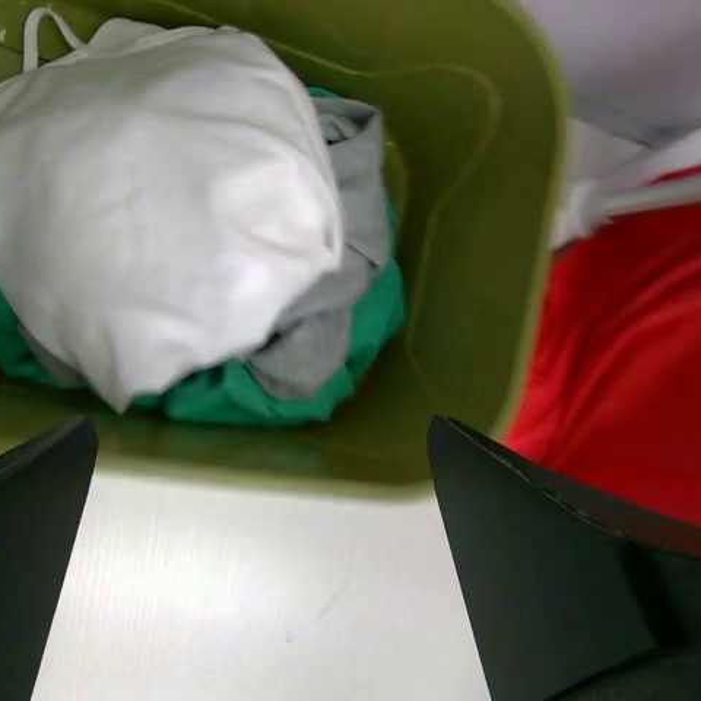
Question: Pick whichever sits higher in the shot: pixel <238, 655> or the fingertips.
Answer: the fingertips

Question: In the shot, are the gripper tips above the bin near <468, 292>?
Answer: no

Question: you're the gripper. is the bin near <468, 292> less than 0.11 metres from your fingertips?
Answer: no

